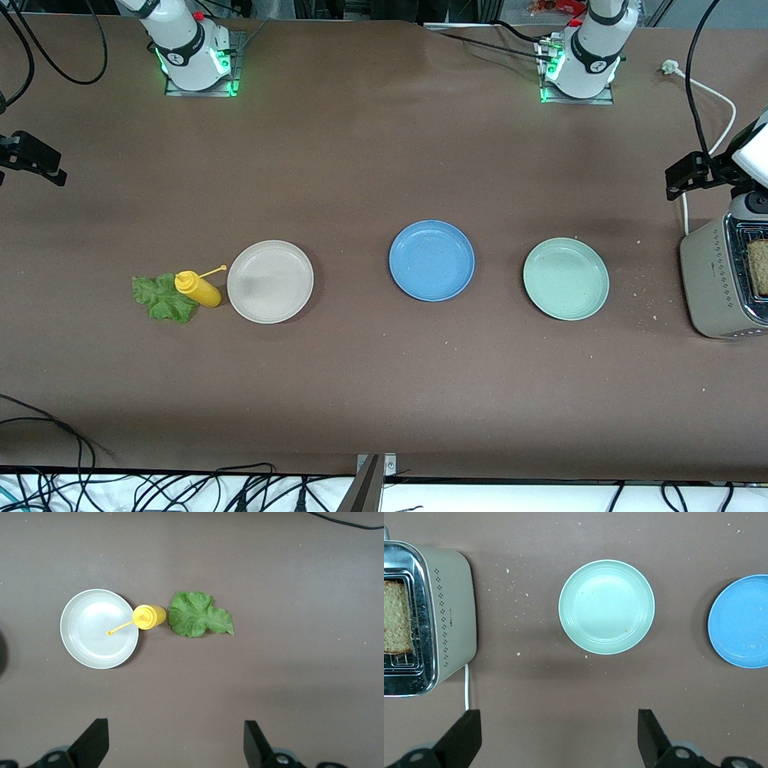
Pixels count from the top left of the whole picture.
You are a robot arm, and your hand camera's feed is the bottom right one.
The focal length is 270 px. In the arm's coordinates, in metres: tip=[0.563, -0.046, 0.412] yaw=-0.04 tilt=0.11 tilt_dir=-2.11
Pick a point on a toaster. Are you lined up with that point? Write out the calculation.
Toaster: at (451, 619)
Spot straight below the gripper: (582, 608)
Offset right in the image ≈ -0.225 m
Offset up in the image ≈ 0.003 m
Image right, in the arm's axes = (cos(yaw), sin(yaw)) = (cos(-0.04), sin(-0.04)) = (0.999, -0.040)
Image up, in the arm's axes = (-sin(yaw), cos(yaw)) = (0.040, 0.999)
Move = offset right * image right + offset up * image up = -0.225 * (0.999, -0.040) + 0.003 * (0.040, 0.999) = (-0.225, 0.012) m
New position = tip + move = (0.563, -0.046) + (-0.225, 0.012) = (0.338, -0.034) m
Length of the move = sqrt((-0.225)^2 + 0.012^2) = 0.225 m
Lined up (within 0.02 m)? 0.225 >= 0.02, so no
